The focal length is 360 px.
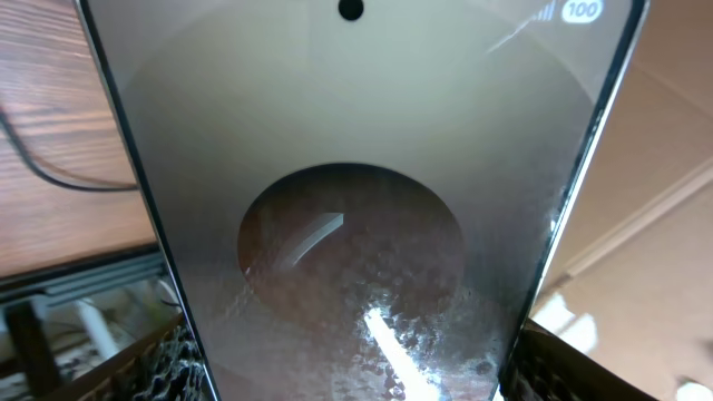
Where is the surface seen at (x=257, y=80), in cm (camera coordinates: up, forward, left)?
(2.0, 6.1, 1.7)

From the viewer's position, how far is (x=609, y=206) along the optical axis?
739 mm

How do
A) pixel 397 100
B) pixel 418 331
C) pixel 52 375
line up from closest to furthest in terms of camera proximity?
pixel 397 100 < pixel 418 331 < pixel 52 375

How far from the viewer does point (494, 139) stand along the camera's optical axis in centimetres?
6.4

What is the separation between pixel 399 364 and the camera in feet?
0.297

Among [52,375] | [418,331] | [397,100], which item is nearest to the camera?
[397,100]

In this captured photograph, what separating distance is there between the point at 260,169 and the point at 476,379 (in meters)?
0.072

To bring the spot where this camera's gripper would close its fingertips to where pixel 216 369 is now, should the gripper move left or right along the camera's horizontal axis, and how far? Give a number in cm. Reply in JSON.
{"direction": "left", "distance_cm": 3.4}

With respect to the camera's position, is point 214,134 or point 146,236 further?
point 146,236

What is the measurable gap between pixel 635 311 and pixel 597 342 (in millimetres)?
108

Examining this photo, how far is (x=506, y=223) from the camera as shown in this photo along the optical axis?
0.071 m

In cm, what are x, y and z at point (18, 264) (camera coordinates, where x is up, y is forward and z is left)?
(-6.3, 35.8, 33.9)

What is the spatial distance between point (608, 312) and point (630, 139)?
36.6cm

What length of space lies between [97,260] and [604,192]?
880 millimetres

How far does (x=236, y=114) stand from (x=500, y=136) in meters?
0.047

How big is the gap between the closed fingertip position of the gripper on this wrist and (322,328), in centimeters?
1.2

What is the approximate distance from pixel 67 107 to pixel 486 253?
33.5 centimetres

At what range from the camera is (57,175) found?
12.36 inches

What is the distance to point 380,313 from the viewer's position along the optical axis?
8.3cm

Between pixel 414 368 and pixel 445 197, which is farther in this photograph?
pixel 414 368

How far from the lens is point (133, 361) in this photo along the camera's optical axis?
6.6 centimetres

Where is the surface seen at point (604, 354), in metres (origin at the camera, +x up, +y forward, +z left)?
(-0.338, 0.789, -0.544)

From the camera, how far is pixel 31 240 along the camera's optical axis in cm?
34.7

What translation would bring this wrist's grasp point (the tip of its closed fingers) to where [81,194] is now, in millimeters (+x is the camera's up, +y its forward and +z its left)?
(40, 250, 264)

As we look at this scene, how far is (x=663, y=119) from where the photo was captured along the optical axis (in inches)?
26.39

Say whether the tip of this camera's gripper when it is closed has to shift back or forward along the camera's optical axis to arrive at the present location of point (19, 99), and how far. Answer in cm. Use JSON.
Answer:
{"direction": "forward", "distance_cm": 15.8}

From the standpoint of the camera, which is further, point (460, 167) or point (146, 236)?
point (146, 236)
